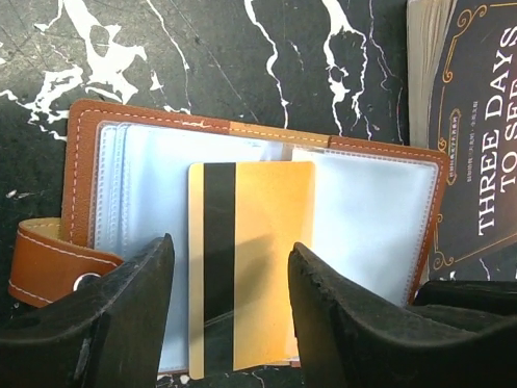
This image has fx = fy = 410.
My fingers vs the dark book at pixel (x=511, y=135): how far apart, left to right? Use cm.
It's 15.8 centimeters to the right.
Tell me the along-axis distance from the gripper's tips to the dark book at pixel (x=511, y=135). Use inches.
Roughly 3.7 inches.
